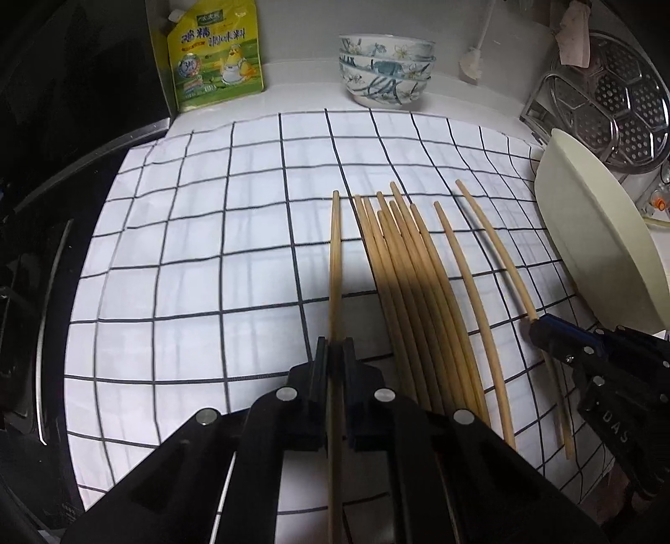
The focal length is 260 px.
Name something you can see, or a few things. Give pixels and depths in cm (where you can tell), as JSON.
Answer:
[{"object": "white checked cloth", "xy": [210, 234], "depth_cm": 16.2}, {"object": "yellow seasoning pouch", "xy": [216, 55]}, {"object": "metal steamer rack", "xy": [616, 105]}, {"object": "black stove", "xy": [50, 209]}]

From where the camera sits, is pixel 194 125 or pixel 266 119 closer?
pixel 266 119

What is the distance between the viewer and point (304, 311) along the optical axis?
0.474ft

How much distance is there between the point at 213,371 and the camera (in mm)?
123

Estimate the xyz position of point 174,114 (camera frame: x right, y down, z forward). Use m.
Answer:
(-0.218, -0.227, 0.244)

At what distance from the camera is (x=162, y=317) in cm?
13.2

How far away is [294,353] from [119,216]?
0.631 ft

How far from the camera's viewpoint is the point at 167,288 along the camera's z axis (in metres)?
0.140

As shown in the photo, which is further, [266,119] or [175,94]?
[175,94]

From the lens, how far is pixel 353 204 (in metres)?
0.185

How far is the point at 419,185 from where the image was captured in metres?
0.203

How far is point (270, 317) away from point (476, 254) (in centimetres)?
15.5

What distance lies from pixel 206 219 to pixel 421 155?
204mm

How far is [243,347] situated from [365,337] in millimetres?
68

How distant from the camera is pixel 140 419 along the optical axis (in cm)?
10.1

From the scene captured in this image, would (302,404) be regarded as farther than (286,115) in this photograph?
No

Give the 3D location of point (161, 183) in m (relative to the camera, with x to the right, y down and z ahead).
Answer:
(-0.154, -0.086, 0.178)

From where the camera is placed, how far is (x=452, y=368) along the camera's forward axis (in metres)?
0.131
